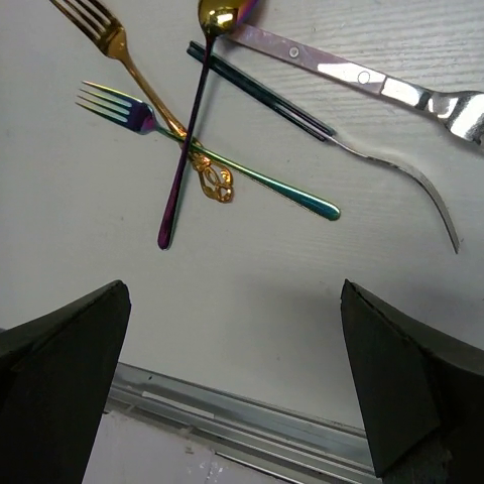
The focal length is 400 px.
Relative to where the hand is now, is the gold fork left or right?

Left

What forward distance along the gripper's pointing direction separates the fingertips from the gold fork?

About 23.6 cm

